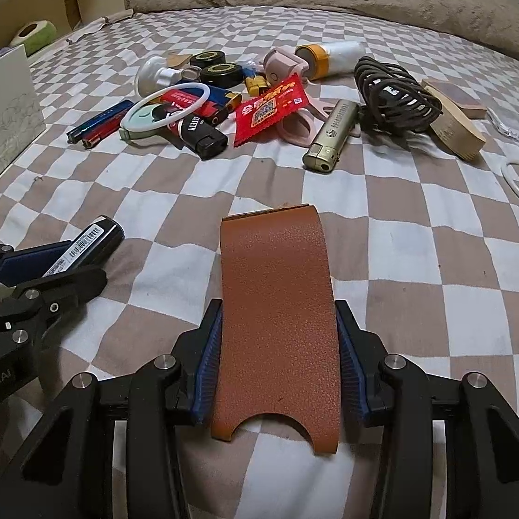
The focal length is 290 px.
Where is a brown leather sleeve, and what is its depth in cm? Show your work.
Pixel: (280, 340)
Edge pixels: (222, 324), (336, 330)
Size in the image = √((336 - 222)² + (330 - 324)²) = 114 px
Actual size ≈ 4.2 cm
Distance from the camera = focal length × actual size / size in the image = 290 × 4.2 / 114 = 10.7 cm
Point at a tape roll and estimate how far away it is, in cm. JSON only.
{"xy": [226, 73], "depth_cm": 26.8}
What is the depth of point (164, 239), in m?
0.146
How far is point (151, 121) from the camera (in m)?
0.217
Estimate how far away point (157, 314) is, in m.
0.118
